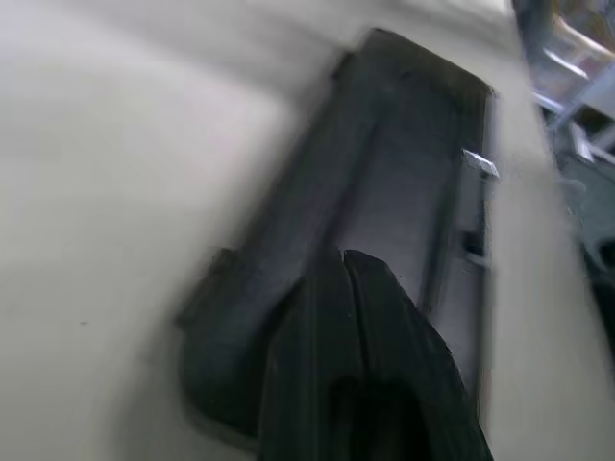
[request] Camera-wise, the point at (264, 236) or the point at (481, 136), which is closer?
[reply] point at (264, 236)
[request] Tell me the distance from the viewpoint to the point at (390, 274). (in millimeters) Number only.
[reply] 76
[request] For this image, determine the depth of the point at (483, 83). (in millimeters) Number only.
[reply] 231
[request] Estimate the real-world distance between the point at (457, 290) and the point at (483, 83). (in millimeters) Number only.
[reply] 162
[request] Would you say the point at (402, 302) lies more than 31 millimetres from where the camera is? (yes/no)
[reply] Yes.
